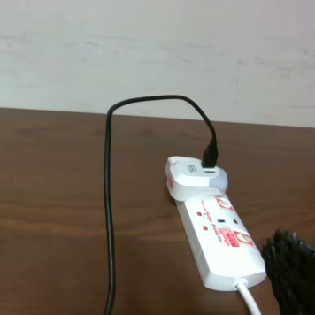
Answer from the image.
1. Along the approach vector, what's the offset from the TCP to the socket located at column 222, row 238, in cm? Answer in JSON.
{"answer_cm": 16.5}
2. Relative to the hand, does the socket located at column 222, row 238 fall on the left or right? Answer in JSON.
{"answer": "right"}
